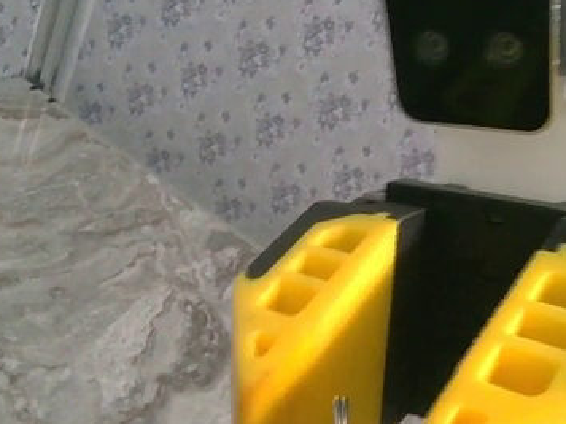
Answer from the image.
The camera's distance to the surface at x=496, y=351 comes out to 4.2 inches.
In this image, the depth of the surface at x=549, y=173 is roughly 6.2 inches.
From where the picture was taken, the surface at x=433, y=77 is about 6.2 inches away.
